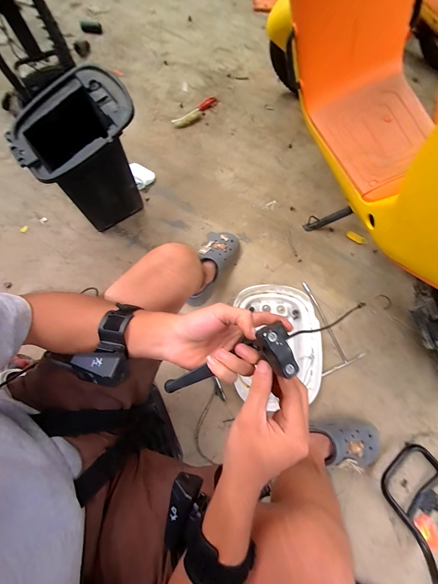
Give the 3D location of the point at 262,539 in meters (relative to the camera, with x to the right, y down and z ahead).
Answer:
(0.050, 0.283, 0.285)

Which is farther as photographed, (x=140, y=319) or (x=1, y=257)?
(x=1, y=257)

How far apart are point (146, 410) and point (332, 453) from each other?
0.46 meters

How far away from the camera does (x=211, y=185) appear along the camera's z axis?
89.2cm

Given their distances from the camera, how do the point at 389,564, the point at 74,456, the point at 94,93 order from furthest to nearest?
the point at 389,564 > the point at 94,93 > the point at 74,456

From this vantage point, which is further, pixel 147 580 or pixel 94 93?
pixel 94 93

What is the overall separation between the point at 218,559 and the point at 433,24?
5.364 feet

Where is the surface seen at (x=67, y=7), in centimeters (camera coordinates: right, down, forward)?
(-57.2, -107.9, 88.6)

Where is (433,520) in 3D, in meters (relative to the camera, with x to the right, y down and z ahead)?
(0.551, 0.584, 0.630)

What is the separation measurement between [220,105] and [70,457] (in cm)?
120.5

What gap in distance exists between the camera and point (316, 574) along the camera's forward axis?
25.9 centimetres

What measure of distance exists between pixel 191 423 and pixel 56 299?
0.54m

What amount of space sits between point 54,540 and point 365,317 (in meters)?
0.84

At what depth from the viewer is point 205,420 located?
69.4 cm

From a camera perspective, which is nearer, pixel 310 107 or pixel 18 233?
pixel 310 107

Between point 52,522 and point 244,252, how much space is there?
73.7 cm

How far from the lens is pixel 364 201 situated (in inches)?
25.44

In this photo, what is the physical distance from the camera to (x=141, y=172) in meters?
0.84

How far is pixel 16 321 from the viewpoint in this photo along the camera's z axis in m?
0.30

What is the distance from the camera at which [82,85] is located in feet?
1.88

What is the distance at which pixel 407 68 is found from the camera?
39.93 inches

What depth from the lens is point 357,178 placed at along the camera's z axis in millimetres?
650

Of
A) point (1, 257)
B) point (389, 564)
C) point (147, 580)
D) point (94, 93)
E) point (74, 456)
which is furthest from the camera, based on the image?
point (1, 257)
